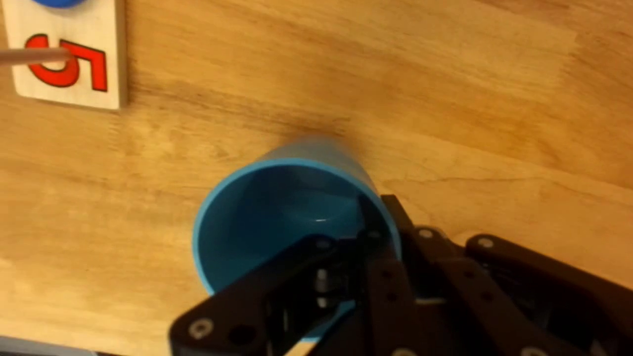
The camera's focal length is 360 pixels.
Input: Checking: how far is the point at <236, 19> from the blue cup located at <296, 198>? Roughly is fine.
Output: 4 inches
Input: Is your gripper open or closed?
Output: Closed on the cup's rim
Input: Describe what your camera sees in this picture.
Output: A black gripper is at a blue cup on a wooden surface, with part of a light wooden piece bearing a red number 5 in the upper-left corner.
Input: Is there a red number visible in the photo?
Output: Yes, a red 5 is visible.
